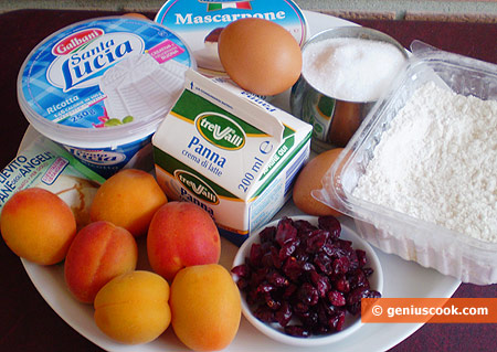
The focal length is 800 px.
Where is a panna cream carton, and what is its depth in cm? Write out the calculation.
Pixel: (230, 153)
Endpoints: (177, 100), (281, 206)
Size in the image = sqrt((281 - 177)^2 + (206 - 100)^2) = 148 px
Physical size ≈ 9.2 cm
Distance = focal length * physical size / size in the image = 800 * 9.2 / 148 = 49.7 cm
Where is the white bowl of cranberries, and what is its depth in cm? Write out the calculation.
Pixel: (306, 279)
Endpoints: (234, 279), (382, 278)
Size in the image = sqrt((382 - 234)^2 + (279 - 278)^2) = 148 px
Physical size ≈ 8.7 cm
Distance = focal length * physical size / size in the image = 800 * 8.7 / 148 = 47.0 cm
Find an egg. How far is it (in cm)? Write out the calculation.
Pixel: (260, 55)
Endpoints: (221, 31), (297, 78)
Size in the image = sqrt((297 - 221)^2 + (78 - 31)^2) = 89 px
Physical size ≈ 5.8 cm
Distance = focal length * physical size / size in the image = 800 * 5.8 / 89 = 52.1 cm
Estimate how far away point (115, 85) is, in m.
0.527
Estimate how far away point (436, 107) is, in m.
0.528
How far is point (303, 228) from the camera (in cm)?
48.7
